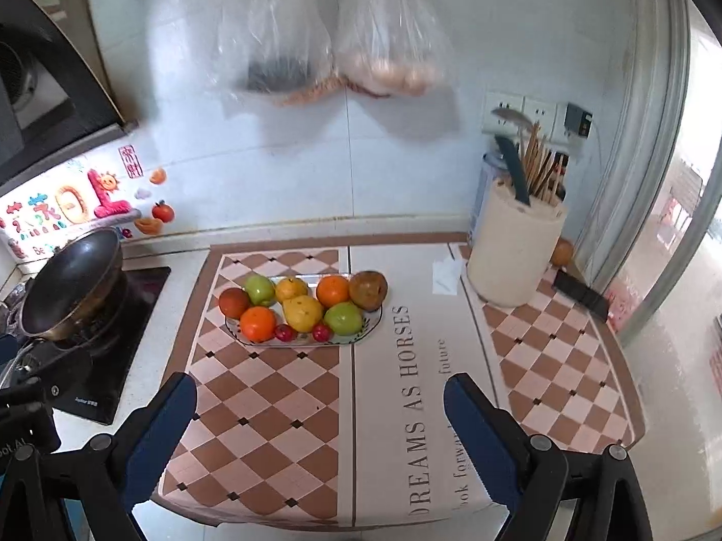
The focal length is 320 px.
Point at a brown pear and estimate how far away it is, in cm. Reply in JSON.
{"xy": [368, 290], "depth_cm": 49.5}
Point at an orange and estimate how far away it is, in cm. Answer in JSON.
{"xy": [258, 324], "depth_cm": 50.1}
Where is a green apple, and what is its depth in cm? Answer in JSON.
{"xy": [344, 318], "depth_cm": 49.6}
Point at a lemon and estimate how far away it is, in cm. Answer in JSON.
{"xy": [304, 313], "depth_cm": 49.6}
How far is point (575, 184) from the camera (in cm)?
55.0
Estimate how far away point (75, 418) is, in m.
0.441
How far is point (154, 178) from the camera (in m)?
0.606
